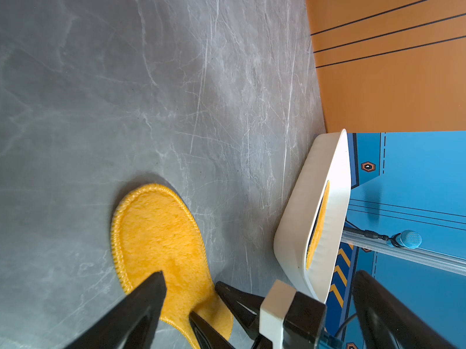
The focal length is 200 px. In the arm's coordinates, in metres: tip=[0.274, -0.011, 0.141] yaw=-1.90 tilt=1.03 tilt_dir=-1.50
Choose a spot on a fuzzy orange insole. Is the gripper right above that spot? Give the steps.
Fuzzy orange insole: pixel (157, 240)
Spot straight below the gripper: (135, 225)
Error right in the image ≈ 0.016 m
Error up in the image ≈ -0.019 m
Image right, in the arm's axes = (cos(yaw), sin(yaw)) = (cos(-1.90), sin(-1.90)) = (-0.323, -0.946)
Image up, in the arm's axes = (-sin(yaw), cos(yaw)) = (0.946, -0.323)
Move = error right × image right + error up × image up = 0.016 × (-0.323, -0.946) + (-0.019) × (0.946, -0.323) = (-0.023, -0.009) m
Target = tip + move = (0.274, -0.011) + (-0.023, -0.009) = (0.251, -0.020) m
Length of the move = √((-0.023)² + (-0.009)²) = 0.025 m
Lined up (within 0.02 m)? 0.025 ≥ 0.02, so no
